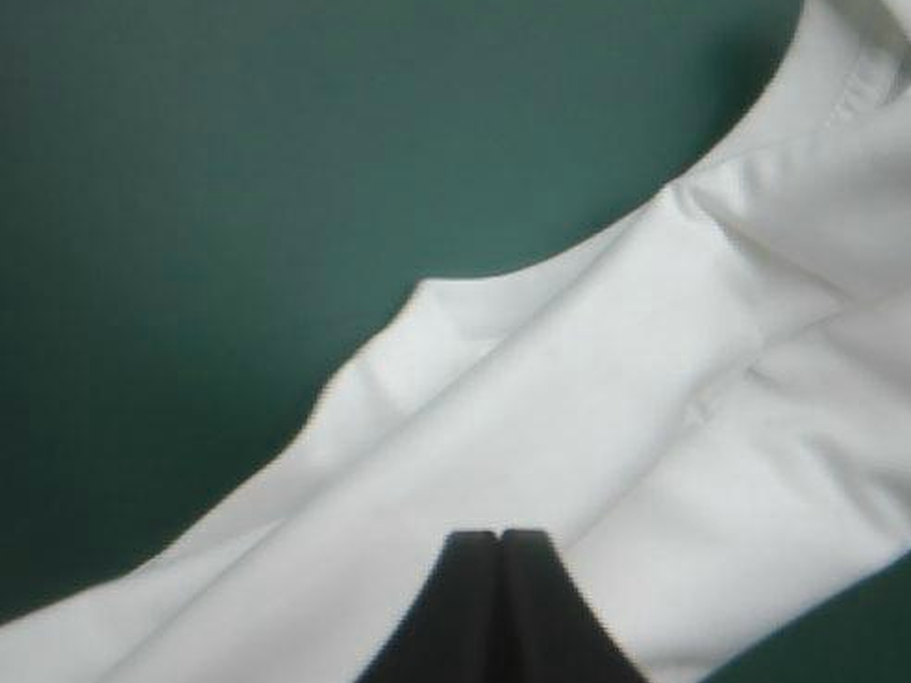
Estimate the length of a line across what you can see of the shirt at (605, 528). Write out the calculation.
True size ≈ 12.5 cm
Opposite edges: (417, 290), (716, 669)
Size in pixels = √((716 − 417)² + (669 − 290)²) = 483 px
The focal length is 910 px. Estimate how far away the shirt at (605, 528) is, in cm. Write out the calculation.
Depth = focal length × true size / size in pixels = 910 × 12.5 / 483 = 23.6 cm
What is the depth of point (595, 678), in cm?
8.1
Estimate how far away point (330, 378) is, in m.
0.217
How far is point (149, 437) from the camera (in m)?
0.208
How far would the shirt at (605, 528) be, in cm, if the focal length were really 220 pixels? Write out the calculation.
Depth = focal length × true size / size in pixels = 220 × 12.5 / 483 = 5.7 cm
